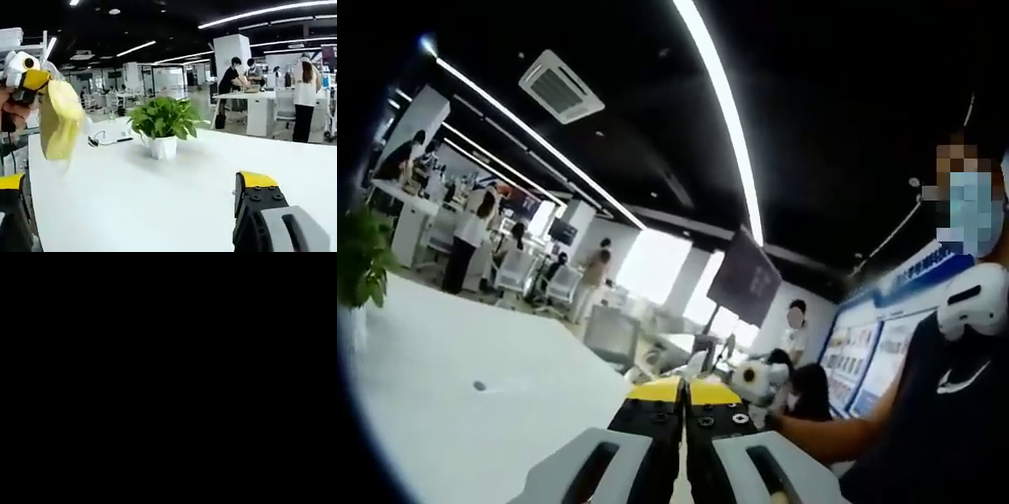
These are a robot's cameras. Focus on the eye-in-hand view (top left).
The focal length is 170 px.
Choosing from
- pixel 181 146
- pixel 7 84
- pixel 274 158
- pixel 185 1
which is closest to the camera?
pixel 7 84

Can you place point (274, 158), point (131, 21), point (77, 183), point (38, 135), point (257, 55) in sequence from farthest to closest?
point (257, 55)
point (131, 21)
point (38, 135)
point (274, 158)
point (77, 183)

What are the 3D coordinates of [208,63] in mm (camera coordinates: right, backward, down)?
(1464, -5705, -2129)

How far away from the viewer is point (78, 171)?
757 millimetres

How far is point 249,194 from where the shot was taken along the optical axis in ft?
0.28

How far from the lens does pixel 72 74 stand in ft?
16.07

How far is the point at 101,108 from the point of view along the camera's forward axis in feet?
18.12

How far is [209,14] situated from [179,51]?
2307mm

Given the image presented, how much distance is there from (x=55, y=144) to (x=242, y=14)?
4.26 m

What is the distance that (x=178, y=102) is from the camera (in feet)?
2.77

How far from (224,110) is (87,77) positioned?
4.38 metres

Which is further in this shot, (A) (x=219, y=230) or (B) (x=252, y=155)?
(B) (x=252, y=155)

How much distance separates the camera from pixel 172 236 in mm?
405

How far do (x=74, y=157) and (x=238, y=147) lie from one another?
37.75 inches

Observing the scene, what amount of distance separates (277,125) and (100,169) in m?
3.28

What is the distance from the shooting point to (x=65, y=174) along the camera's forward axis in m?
0.71

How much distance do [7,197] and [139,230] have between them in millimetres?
450

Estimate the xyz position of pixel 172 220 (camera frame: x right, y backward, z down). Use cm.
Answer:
(2.4, -46.7, 28.5)

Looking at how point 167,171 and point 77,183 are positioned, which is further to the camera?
point 167,171

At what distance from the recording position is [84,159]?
0.90 m

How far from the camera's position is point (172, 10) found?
3.06 meters

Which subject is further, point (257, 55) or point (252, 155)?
point (257, 55)

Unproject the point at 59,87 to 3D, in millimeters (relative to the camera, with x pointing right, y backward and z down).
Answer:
(-125, -168, -42)
